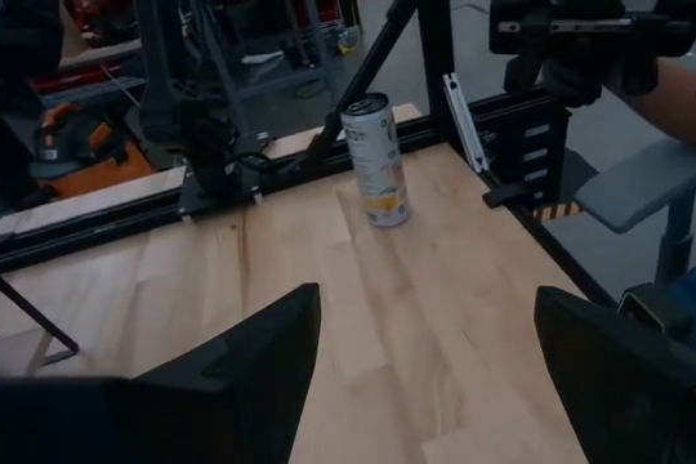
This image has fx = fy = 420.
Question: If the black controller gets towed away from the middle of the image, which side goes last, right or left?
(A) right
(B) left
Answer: B

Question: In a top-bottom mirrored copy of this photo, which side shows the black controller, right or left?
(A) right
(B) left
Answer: A

